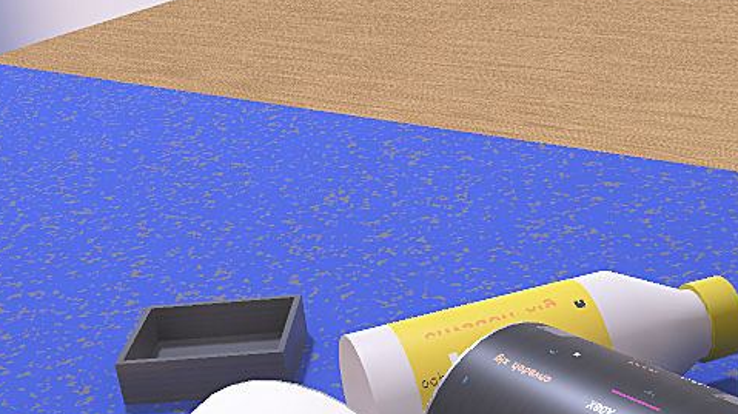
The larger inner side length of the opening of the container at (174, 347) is 63 mm.
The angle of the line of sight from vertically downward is 69°.
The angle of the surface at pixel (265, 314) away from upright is 0°.
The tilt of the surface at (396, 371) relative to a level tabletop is 39°.
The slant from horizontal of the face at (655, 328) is 60°.
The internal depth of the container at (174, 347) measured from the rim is 16 mm.
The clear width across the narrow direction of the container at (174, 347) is 48 mm.
